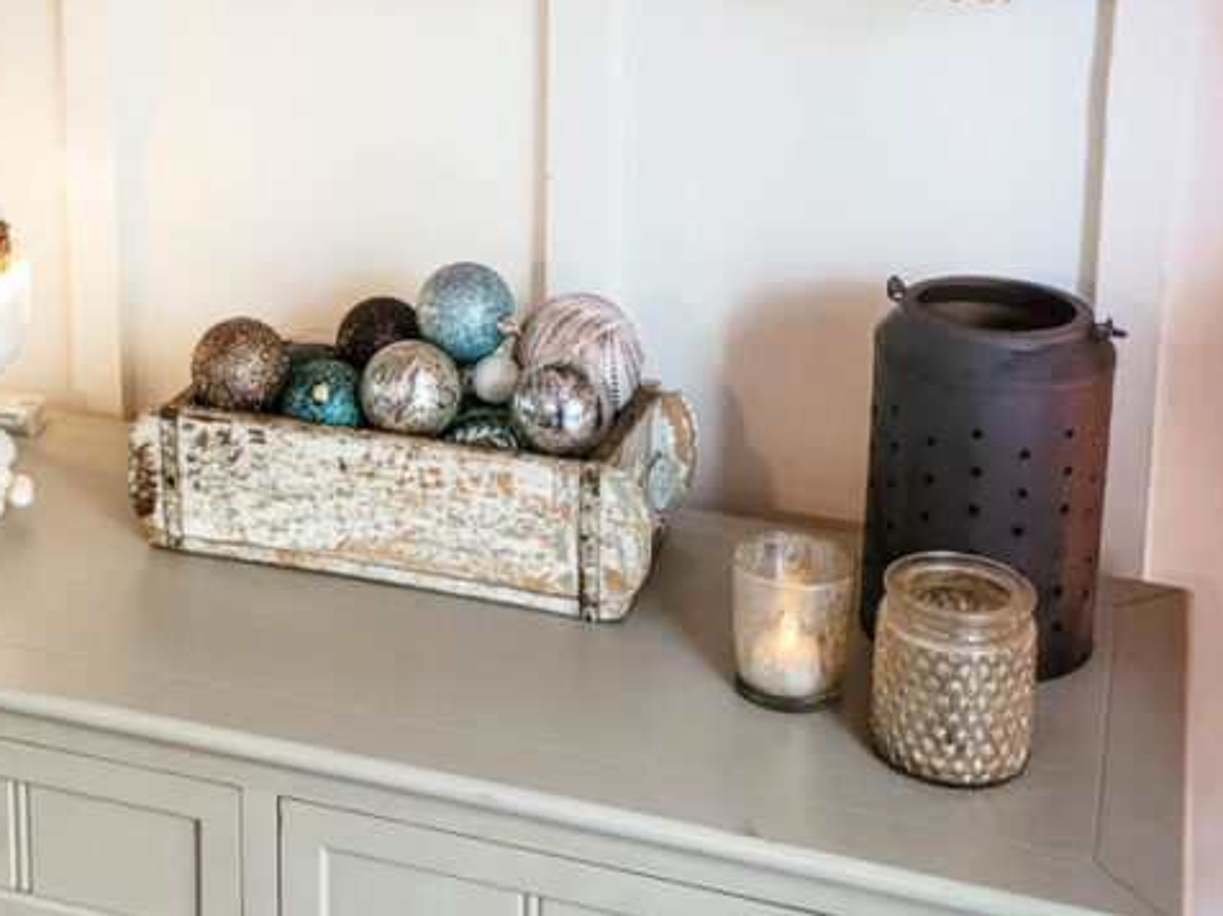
Operator: If I'm looking through this camera, how far away is the dark metal lantern at (993,445)? Round it.
Robot: 141 centimeters.
Operator: Hey, how wide's the dark metal lantern at (993,445)? Round it.
Robot: 12 centimeters.
Operator: how long the white distressed wooden crate at (424,501) in real life
Round it.
Robot: 29 centimeters.
Operator: Can you estimate how long the dark metal lantern at (993,445) is? Round it.
Robot: 20 centimeters.
